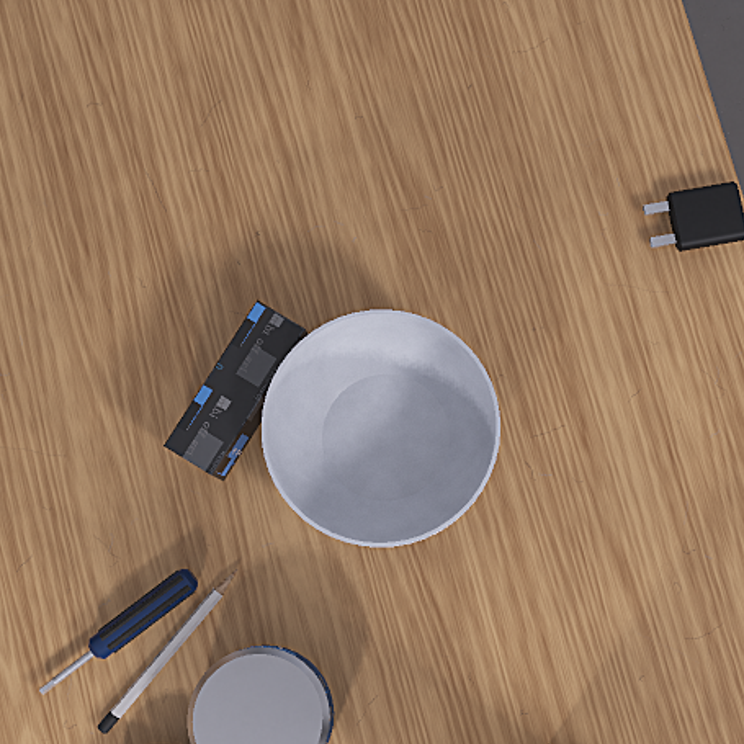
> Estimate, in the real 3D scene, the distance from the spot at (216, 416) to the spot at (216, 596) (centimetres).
11.4 centimetres.
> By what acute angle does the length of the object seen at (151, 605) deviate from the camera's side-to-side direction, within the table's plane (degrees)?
37°.
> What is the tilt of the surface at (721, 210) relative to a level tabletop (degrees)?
0°.
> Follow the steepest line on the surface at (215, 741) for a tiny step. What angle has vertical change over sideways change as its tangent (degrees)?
0°.
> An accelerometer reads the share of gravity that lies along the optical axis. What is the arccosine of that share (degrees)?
10°.
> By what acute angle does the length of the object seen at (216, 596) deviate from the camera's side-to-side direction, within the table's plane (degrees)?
50°.
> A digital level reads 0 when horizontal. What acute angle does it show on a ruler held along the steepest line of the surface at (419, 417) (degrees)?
0°.
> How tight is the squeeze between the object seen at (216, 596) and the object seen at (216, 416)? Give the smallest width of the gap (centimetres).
5.6 centimetres.
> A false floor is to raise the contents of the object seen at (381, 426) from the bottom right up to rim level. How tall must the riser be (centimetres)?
5.5 centimetres.
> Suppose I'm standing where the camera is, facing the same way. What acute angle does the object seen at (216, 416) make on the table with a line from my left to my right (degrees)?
58°.
